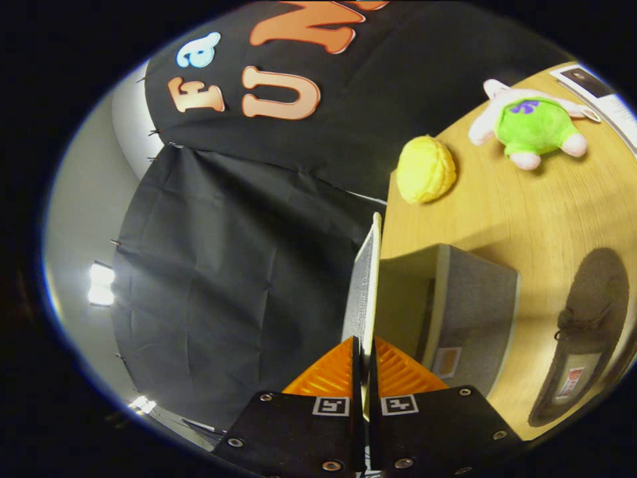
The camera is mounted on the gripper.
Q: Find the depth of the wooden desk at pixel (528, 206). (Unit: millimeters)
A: 207
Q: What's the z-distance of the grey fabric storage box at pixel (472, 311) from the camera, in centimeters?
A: 15.8
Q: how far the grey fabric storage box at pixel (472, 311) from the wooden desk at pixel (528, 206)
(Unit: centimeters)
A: 22.3
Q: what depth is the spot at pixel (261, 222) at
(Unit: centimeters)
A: 99.8
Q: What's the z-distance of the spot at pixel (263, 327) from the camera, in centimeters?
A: 86.7
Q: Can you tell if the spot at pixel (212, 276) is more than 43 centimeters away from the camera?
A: yes
